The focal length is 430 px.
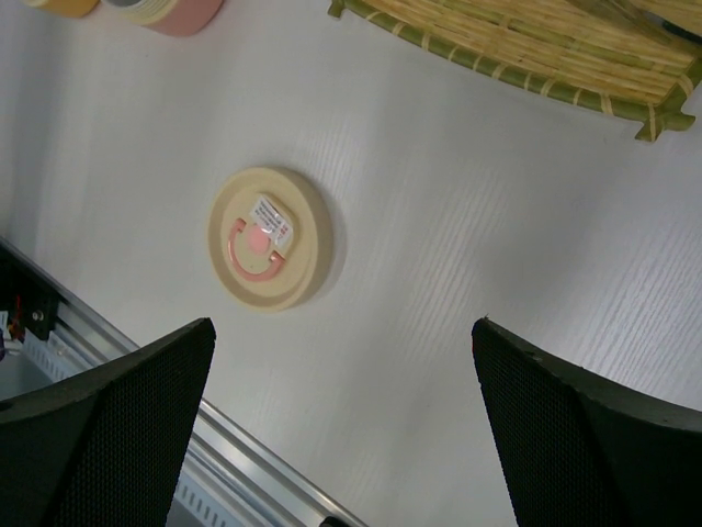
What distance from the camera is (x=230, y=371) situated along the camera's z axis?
0.395m

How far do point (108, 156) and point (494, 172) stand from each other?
15.28 inches

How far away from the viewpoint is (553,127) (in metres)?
0.246

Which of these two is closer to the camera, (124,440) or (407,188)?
(124,440)

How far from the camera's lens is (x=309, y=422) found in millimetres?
358

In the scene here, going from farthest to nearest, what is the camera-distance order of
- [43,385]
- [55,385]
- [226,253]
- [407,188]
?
[43,385]
[226,253]
[407,188]
[55,385]

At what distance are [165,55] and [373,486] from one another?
0.412 metres

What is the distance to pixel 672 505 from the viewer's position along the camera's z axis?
0.061 meters

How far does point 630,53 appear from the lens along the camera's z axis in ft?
0.712

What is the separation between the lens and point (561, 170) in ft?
0.809

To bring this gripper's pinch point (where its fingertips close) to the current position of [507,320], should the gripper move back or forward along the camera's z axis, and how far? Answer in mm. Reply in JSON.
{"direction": "forward", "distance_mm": 122}

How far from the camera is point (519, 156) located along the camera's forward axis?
0.256 meters

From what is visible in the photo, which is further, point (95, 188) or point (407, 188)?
point (95, 188)

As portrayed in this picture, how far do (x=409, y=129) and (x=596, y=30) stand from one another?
11.4 cm

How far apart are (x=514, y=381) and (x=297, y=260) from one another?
0.768 feet

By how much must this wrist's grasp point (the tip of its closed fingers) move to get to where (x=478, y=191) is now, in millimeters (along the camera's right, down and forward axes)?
(84, -68, 121)

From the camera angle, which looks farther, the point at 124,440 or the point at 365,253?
the point at 365,253

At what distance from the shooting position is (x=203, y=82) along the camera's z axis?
1.206ft

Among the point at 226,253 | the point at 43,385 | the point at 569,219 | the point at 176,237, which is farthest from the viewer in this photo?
the point at 43,385

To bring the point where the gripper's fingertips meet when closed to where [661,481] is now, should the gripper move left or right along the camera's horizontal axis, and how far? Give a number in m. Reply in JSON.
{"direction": "right", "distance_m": 0.048}

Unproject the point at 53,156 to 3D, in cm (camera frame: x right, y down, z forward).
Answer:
(-34.3, -12.8, 49.0)

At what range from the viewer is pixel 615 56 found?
220 millimetres

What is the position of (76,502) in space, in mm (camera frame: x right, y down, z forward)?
(-48, 41, 74)

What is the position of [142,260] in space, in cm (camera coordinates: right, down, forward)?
(-21.3, -0.7, 43.6)

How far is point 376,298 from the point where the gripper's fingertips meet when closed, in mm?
166

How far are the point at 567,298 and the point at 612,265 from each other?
0.030 metres

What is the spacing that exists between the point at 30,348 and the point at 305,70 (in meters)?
0.529
